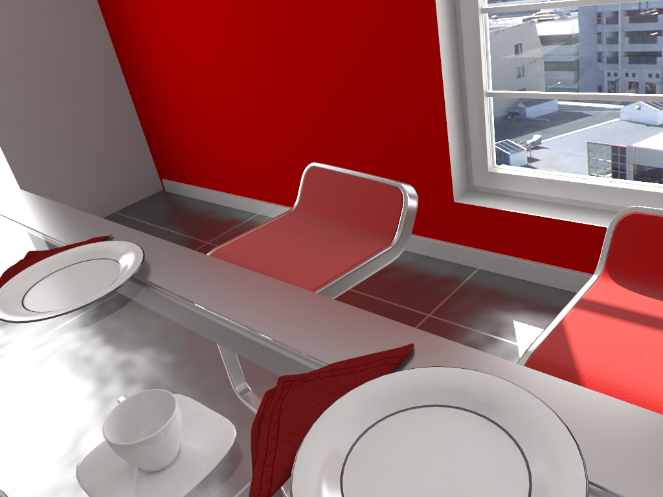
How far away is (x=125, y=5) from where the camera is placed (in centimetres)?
344

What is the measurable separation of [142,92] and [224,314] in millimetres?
3465

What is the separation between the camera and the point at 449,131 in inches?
91.3

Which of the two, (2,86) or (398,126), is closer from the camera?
(398,126)

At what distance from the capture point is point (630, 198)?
205 centimetres

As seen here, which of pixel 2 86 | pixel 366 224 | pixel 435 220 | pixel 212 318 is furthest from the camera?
pixel 2 86

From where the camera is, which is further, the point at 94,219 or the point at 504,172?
the point at 504,172

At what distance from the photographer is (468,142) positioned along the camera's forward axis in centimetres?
242

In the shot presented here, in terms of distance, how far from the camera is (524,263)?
234cm

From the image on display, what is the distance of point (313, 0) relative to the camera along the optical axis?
2.46 meters

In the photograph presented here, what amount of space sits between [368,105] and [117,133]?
2123 millimetres

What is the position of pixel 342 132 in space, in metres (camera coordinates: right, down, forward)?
(0.05, -0.55, 2.72)

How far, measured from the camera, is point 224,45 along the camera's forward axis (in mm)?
2998

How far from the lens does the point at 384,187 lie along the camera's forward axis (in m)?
1.35

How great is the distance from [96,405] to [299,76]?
7.74ft

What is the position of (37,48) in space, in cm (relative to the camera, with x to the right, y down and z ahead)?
(-176, -119, 344)

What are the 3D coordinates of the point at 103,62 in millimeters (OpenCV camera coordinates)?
(-1484, -1210, 3733)

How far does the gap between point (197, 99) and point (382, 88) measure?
1.42 m

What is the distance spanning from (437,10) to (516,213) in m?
0.83

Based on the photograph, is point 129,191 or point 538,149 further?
point 129,191

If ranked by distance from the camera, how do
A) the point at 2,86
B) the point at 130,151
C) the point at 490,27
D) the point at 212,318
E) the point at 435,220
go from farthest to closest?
the point at 130,151 → the point at 2,86 → the point at 435,220 → the point at 490,27 → the point at 212,318

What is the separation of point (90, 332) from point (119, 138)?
351 cm

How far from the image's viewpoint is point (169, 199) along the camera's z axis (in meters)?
4.02
